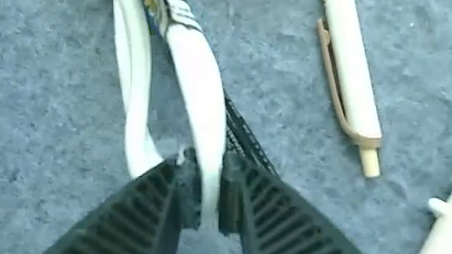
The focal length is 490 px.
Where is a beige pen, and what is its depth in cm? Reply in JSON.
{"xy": [343, 37], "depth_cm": 17.1}
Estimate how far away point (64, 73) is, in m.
0.19
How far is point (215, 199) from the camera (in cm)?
12.3
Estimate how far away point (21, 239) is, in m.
0.19
